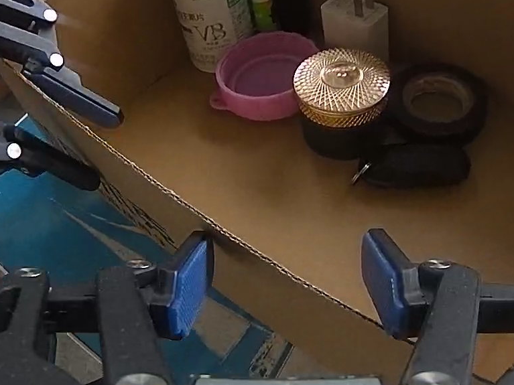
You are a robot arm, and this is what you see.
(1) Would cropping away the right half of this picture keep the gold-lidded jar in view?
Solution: no
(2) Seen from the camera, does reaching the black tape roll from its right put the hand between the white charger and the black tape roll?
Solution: no
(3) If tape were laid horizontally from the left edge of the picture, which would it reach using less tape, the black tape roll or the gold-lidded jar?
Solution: the gold-lidded jar
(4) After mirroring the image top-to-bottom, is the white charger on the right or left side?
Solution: right
